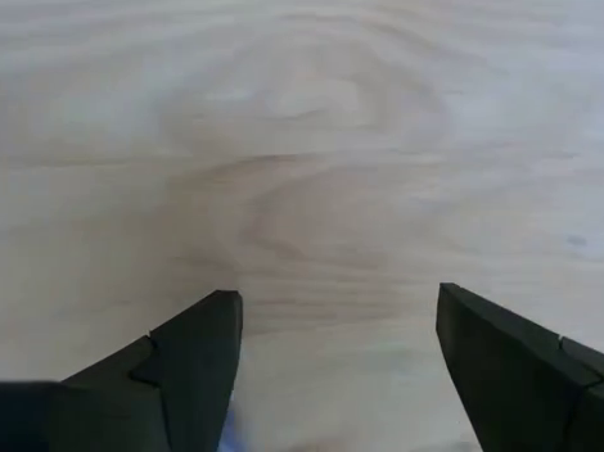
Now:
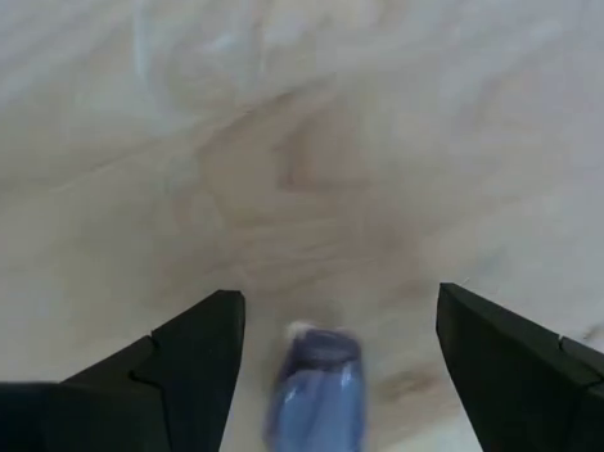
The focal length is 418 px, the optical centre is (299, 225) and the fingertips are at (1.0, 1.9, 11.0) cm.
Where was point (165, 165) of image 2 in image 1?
[139, 183]
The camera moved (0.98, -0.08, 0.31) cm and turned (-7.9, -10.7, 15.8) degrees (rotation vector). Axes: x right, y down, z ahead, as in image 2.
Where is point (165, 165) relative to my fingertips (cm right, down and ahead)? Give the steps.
Match in image 1: (139, 183)
Lens distortion: small
Corrected for the turn = (139, 183) rotated by (7.9, 10.7, -15.8) degrees = (208, 162)
Shift in x = 208 - 165 = 43 px
Pixels from centre = 208 - 299 = -91 px
Depth = (focal length × move right - pixels from centre × move ahead) / shift = (418 × 0.98 - (-91) × 0.31) / 43 = (409.64 - (-28.21)) / 43 = 437.85 / 43 = 10.2 cm
Right of the camera = (x - centre x) × depth / focal length = (165 - 299) × 10.2 / 418 = -3.3 cm
Down from the camera = (y - centre y) × depth / focal length = (165 - 225) × 10.2 / 418 = -1.5 cm
From the fingertips = (right, down, depth) - fingertips = (-3.3, -1.5, 10.2) - (1.0, 1.9, 11.0) = (-4.3, -3.4, -0.8) cm
Between the fingers? no
